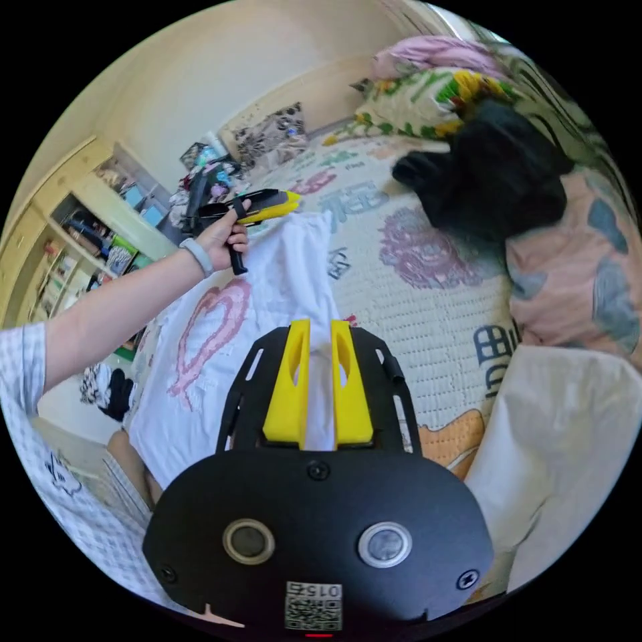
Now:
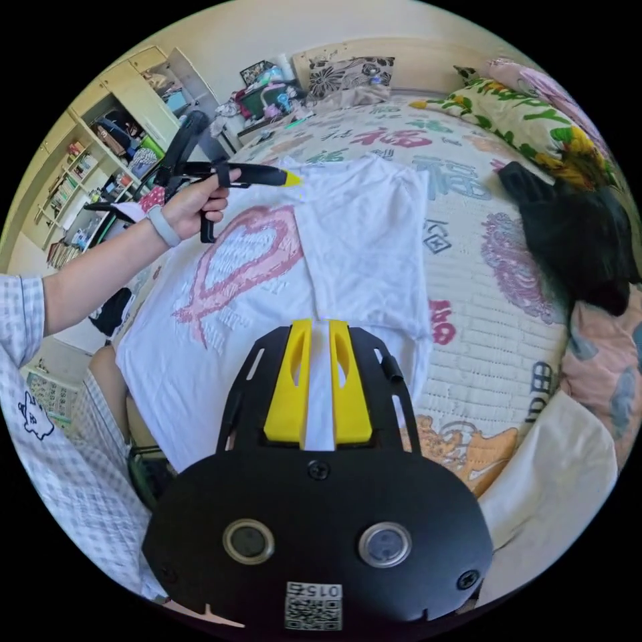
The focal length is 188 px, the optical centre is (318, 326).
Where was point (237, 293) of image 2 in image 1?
[204, 362]
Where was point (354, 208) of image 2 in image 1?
[275, 268]
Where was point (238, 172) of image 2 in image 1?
moved
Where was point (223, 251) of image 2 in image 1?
[193, 332]
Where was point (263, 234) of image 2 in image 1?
[217, 311]
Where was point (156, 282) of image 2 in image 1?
[151, 368]
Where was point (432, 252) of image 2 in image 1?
[335, 279]
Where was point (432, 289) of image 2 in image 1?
[340, 310]
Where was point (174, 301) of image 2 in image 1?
[166, 380]
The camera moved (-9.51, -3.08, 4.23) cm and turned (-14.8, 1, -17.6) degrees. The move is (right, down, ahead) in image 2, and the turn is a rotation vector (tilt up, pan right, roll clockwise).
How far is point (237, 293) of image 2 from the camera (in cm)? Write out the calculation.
Same point in image 1: (204, 362)
Lens distortion: too large to triangulate
Depth by eye ≈ 27.8 cm
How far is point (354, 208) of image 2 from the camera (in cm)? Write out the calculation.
Same point in image 1: (275, 268)
Lens distortion: too large to triangulate
Depth by eye ≈ 26.4 cm
